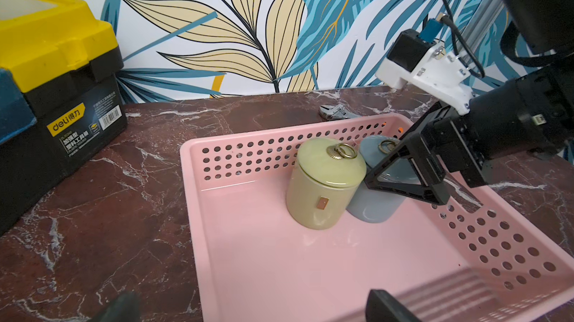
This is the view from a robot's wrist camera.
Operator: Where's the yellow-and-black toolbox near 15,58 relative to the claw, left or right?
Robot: For the yellow-and-black toolbox near 15,58, it's left.
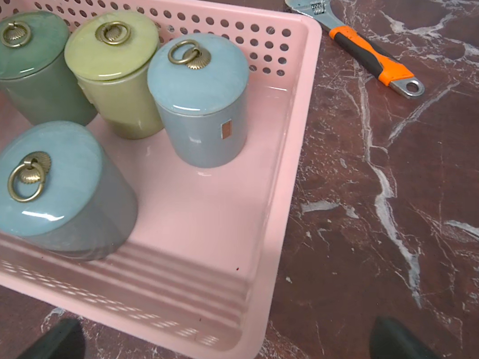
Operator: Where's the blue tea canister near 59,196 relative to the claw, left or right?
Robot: For the blue tea canister near 59,196, it's left.
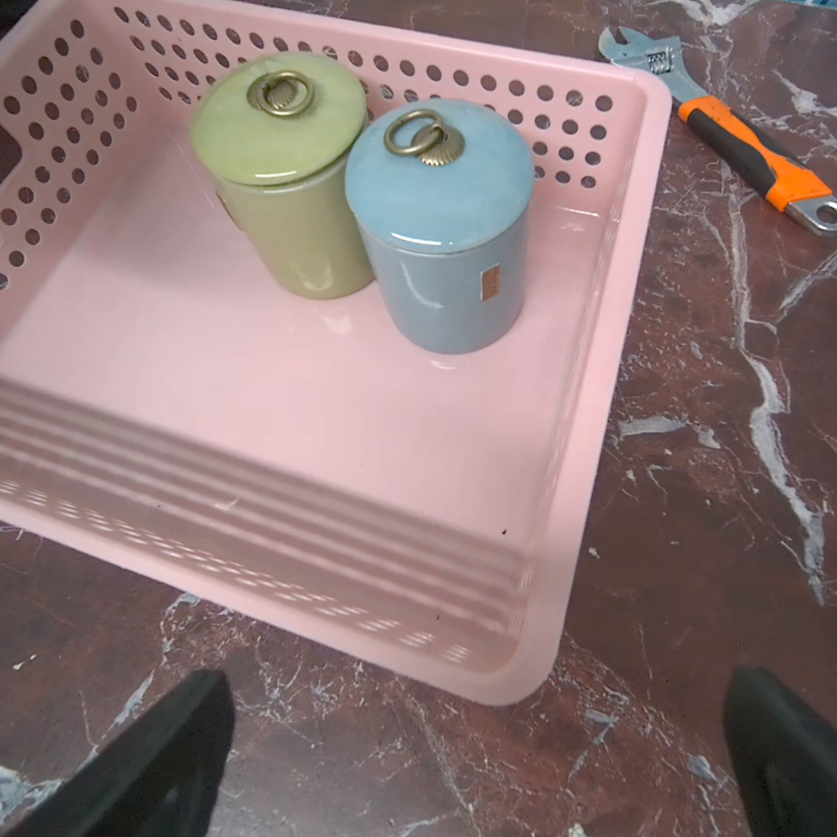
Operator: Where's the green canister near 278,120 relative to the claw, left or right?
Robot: For the green canister near 278,120, it's left.
